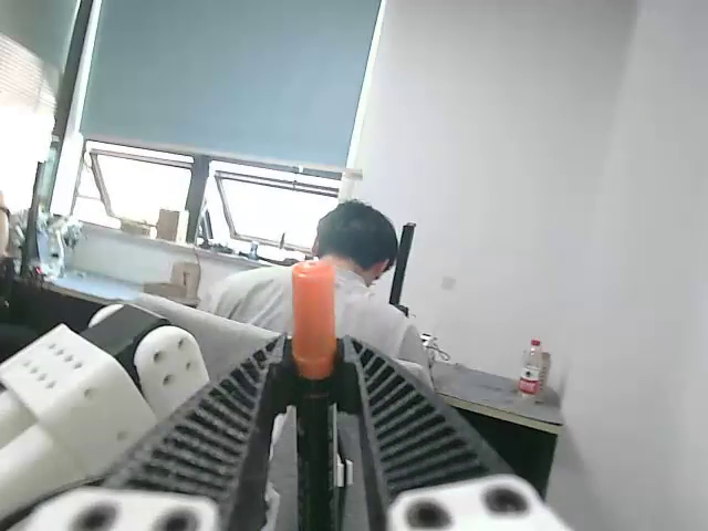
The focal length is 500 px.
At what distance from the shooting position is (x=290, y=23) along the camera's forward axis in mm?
2239

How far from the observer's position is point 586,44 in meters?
1.829

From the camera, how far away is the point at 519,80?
6.285 feet

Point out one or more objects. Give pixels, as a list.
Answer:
- orange pen (313, 315)

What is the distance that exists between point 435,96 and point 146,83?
1.408 meters

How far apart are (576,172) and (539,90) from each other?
34.5cm

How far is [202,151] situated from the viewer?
2325 millimetres

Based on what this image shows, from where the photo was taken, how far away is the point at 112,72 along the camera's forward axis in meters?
2.461

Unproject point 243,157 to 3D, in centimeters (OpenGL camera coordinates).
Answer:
(-54.2, 49.4, -227.6)

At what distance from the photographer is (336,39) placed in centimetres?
217.6

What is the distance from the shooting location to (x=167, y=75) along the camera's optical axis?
238.8 centimetres

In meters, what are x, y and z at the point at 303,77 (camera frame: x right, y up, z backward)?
(-0.262, 0.835, -2.219)

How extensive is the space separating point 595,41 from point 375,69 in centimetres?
83.5

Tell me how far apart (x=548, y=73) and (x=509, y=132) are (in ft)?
0.819

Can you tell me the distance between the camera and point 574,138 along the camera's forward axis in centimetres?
185.0
